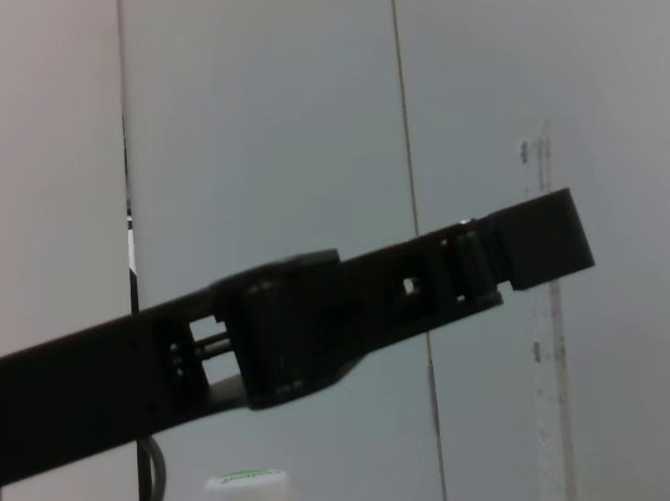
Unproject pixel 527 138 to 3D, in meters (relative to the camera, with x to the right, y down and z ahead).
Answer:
(0.129, -0.075, 0.507)

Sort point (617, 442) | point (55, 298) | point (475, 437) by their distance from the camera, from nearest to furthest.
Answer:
1. point (617, 442)
2. point (475, 437)
3. point (55, 298)

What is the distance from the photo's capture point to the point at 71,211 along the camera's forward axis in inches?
32.09

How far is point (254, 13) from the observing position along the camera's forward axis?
28.62 inches

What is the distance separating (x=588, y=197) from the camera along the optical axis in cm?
47.3

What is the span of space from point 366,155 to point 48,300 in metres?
0.38

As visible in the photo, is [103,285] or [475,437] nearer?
[475,437]

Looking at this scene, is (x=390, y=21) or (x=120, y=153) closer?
(x=390, y=21)

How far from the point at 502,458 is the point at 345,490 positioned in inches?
6.36

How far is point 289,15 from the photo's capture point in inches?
27.18

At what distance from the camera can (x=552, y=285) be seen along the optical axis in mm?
490

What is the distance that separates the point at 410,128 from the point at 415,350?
0.558 feet

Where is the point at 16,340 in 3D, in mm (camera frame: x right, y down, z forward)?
(-310, 89, 761)

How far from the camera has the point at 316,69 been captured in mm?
663

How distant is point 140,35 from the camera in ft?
2.86

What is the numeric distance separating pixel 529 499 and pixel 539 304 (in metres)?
0.13

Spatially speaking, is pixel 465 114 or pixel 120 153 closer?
pixel 465 114

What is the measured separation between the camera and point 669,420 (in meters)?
0.44

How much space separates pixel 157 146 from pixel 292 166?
225 millimetres

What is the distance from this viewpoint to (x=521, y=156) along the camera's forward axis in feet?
1.67

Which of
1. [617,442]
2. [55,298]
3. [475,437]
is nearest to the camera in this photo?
[617,442]

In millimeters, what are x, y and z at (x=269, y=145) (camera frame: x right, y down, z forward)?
(-60, -97, 706)

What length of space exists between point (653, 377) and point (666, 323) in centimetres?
3.3
